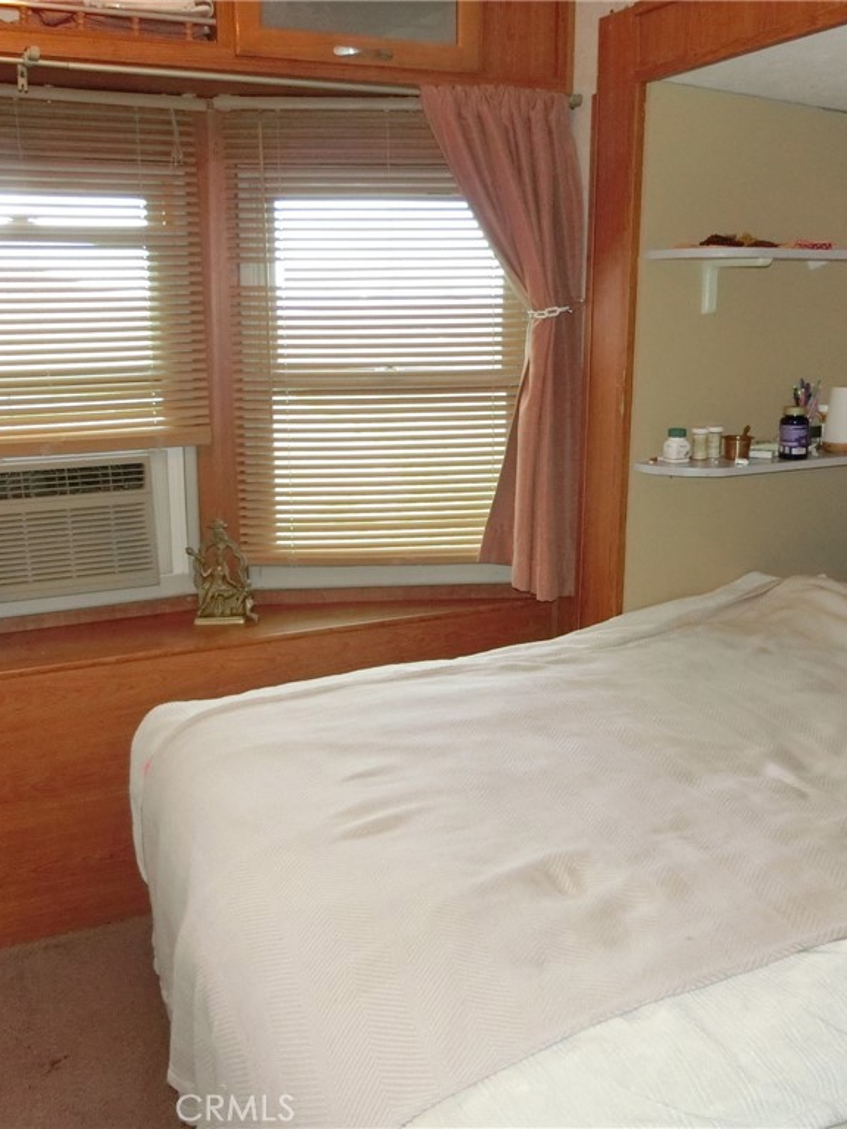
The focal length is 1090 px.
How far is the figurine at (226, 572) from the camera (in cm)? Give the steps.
Endpoints: (216, 520), (228, 625)
Physical span ≈ 24.7 cm
Span in the image = √((228 − 216)² + (625 − 520)²) = 106 px
Distance = focal length × physical span / span in the image = 1090 × 24.7 / 106 = 254.0 cm
